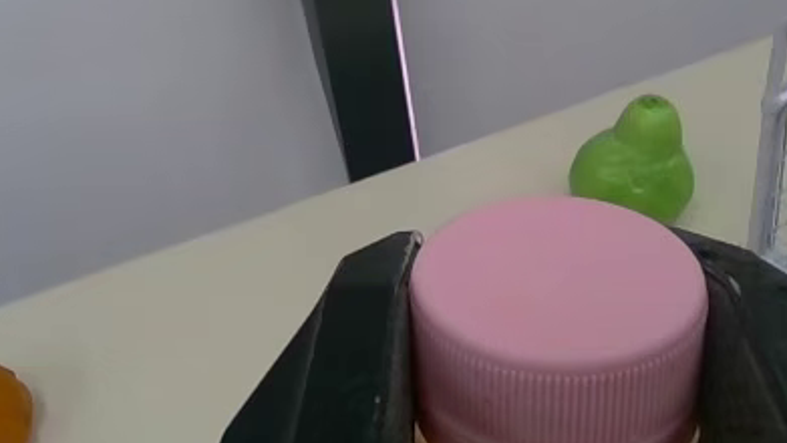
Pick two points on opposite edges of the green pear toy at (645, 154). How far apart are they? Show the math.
Real size ~ 6.0 cm
Edge pixels: (592, 137), (690, 168)
Size in the image = sqrt((690 - 592)**2 + (168 - 137)**2) = 103 px
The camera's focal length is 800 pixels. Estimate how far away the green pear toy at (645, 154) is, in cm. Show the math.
Depth = focal length * real size / size in the image = 800 * 6.0 / 103 = 46.6 cm
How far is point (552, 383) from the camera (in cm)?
7.1
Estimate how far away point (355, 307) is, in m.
0.075
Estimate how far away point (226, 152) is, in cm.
69.2
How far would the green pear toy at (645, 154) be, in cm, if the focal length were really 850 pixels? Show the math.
Depth = focal length * real size / size in the image = 850 * 6.0 / 103 = 49.5 cm
